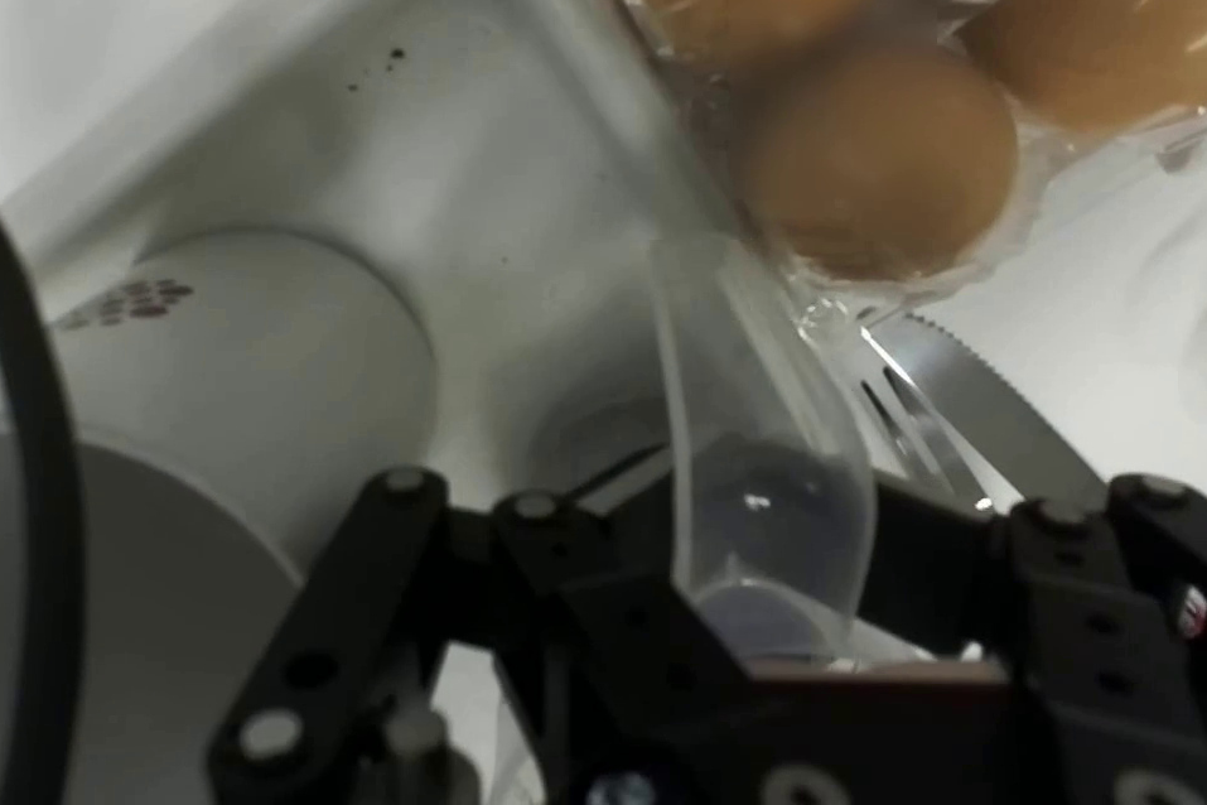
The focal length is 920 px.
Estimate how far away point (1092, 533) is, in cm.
12.2
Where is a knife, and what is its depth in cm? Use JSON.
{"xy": [988, 411], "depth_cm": 22.6}
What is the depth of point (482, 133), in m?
0.20
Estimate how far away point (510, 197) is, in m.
0.20
